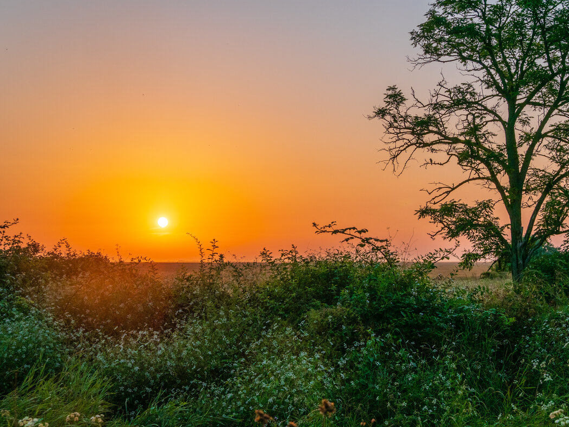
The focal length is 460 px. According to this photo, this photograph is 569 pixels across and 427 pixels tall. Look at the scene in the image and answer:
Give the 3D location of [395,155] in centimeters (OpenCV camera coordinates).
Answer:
(418, -218, 1717)

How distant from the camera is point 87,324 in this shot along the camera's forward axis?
28.5 ft

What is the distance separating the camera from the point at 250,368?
5.81 m

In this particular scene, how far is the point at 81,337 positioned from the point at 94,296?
1.73 meters

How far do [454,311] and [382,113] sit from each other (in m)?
11.4

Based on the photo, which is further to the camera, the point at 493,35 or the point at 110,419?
the point at 493,35

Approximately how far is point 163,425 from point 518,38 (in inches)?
664

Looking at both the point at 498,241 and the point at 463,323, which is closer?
the point at 463,323

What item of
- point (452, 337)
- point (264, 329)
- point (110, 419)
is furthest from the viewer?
point (264, 329)

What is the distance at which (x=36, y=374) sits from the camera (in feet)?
19.3

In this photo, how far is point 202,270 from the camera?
9834mm

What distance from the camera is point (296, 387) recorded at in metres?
5.06

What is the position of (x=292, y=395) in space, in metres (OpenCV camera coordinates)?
(0.09, 2.00, 5.00)

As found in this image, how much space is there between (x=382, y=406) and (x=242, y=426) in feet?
5.00

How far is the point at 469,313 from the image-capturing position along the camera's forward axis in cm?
663

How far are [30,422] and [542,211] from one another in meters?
16.9

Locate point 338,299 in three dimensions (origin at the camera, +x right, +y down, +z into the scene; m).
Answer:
(0.92, 1.47, 7.73)

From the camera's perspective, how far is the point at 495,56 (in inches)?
657

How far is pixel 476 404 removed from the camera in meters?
5.09

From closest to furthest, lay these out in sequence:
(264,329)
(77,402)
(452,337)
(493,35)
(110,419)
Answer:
1. (77,402)
2. (110,419)
3. (452,337)
4. (264,329)
5. (493,35)

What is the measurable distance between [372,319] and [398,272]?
4.75 feet

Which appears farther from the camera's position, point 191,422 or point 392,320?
point 392,320

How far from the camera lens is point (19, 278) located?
10511mm
